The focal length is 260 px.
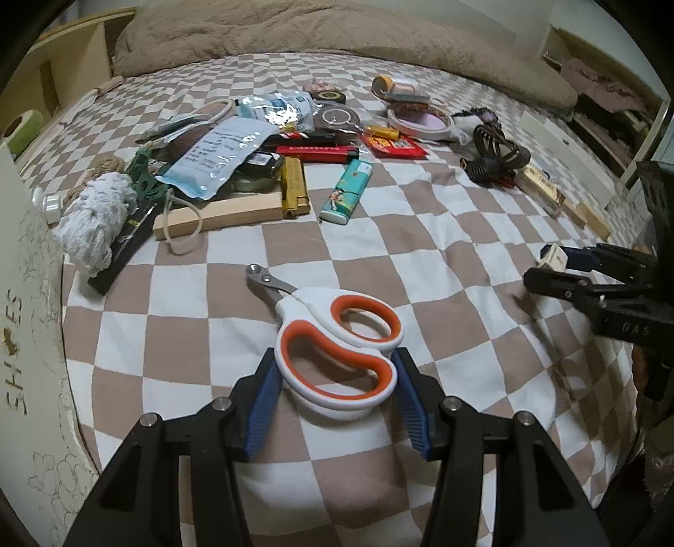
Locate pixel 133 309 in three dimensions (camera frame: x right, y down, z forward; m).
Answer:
(-0.123, 0.013, 0.123)

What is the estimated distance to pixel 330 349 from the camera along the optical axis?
0.11m

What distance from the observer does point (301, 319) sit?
0.12m

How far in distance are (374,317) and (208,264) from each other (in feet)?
0.35

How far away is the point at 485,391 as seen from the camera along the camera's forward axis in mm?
124

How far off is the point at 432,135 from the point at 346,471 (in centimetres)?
33.3

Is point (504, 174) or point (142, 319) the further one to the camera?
point (504, 174)

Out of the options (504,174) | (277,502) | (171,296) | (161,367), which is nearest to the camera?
(277,502)

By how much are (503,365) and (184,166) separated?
10.93 inches

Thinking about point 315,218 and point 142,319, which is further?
point 315,218

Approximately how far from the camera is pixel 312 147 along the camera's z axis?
220 millimetres

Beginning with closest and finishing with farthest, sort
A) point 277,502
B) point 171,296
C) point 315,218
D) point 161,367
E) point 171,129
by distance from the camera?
point 277,502 < point 161,367 < point 171,296 < point 315,218 < point 171,129

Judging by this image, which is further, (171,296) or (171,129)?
(171,129)

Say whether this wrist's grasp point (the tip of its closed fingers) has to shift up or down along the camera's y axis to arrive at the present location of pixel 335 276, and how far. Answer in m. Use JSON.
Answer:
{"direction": "up", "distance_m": 0.042}

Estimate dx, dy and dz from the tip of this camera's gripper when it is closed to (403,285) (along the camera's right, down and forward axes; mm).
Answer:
(43, -37, 28)

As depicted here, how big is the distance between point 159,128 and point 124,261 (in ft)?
0.56

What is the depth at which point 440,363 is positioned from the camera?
13.3 centimetres

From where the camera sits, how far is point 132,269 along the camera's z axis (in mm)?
137

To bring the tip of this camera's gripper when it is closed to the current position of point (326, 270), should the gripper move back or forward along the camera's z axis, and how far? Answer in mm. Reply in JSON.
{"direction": "forward", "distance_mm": 28}

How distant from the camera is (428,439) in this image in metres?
0.06

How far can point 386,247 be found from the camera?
17.4 cm

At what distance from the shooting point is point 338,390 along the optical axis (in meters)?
0.12

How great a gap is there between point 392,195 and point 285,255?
10.8 cm

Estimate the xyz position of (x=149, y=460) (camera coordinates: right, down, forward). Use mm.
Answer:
(-52, 48, 46)

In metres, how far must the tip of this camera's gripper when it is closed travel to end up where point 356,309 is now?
0.03

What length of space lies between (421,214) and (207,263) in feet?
0.54

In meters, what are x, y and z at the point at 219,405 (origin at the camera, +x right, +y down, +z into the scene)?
(-0.038, 0.039, 0.073)
